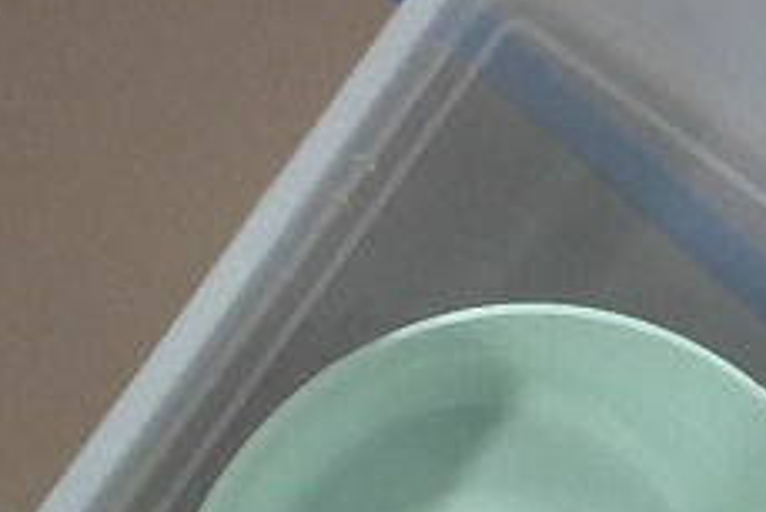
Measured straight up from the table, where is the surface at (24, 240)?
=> 0.0 cm.
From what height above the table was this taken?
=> 29.2 cm.
